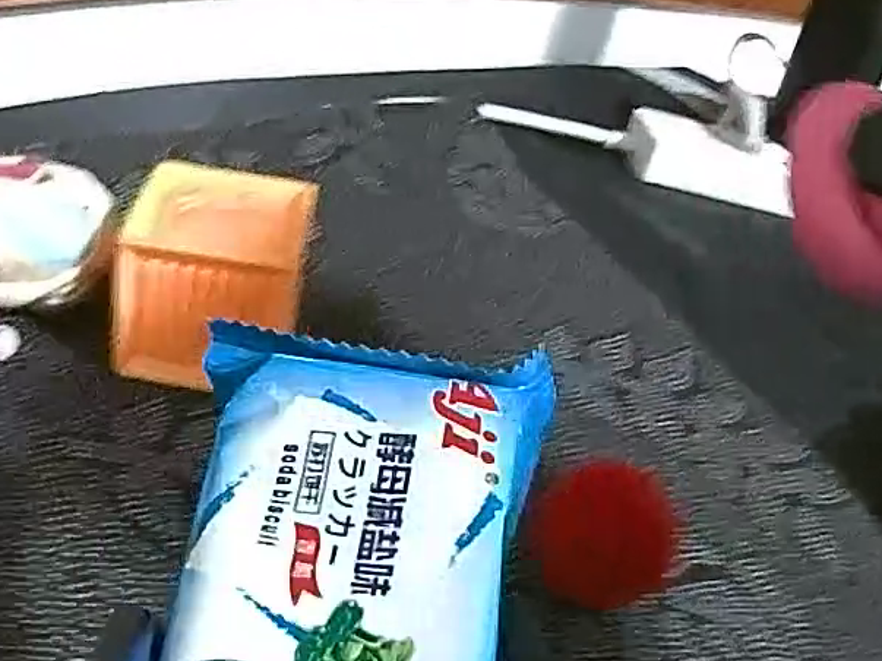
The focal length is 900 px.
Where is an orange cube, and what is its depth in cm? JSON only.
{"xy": [214, 275], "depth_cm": 26.0}
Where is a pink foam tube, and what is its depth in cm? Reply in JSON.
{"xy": [857, 217], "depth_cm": 14.7}
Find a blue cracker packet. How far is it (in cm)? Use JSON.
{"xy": [353, 612], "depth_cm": 10.4}
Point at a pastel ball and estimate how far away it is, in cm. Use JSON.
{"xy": [16, 231], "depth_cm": 25.3}
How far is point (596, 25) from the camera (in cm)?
61.9
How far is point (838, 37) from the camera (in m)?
0.474
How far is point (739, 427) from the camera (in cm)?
31.7
